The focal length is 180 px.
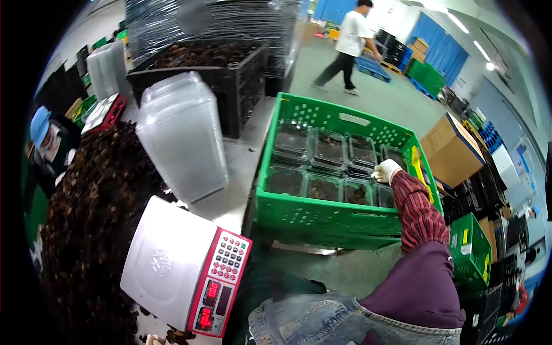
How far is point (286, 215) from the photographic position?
0.444 metres

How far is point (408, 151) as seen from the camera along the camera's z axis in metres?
0.677

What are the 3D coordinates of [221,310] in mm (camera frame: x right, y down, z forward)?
(-176, 321, 328)

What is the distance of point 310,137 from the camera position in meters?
0.615

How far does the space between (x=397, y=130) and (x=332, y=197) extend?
43.3 centimetres

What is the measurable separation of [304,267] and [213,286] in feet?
3.185

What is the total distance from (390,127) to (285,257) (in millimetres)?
1086

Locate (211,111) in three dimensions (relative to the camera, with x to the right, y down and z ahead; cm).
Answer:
(-16.5, -14.5, 31.5)

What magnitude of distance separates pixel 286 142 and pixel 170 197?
1.452 feet

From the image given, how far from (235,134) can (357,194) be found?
0.507 meters

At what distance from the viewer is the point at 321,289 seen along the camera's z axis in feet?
1.442

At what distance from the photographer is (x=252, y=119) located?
732mm

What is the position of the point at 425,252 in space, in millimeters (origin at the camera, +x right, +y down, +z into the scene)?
(244, 129, 235)

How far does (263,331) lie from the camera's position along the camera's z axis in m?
0.204

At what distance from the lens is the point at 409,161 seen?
666 mm

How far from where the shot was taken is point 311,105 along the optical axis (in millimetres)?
609

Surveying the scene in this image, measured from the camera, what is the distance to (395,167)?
17.63 inches

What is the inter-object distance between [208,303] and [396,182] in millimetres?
577
